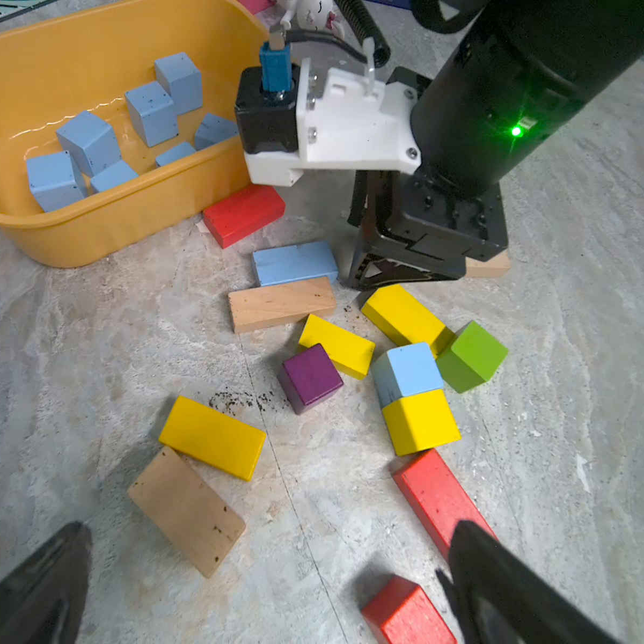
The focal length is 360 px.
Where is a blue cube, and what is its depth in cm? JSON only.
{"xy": [148, 101], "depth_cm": 29.3}
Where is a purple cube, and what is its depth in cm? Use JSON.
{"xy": [309, 379], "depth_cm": 22.1}
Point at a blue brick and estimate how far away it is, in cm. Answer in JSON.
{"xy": [56, 180], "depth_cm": 25.6}
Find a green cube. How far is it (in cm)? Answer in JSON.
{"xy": [474, 354], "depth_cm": 23.7}
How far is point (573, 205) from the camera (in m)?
0.34
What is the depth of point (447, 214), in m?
0.18
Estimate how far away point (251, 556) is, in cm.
21.0
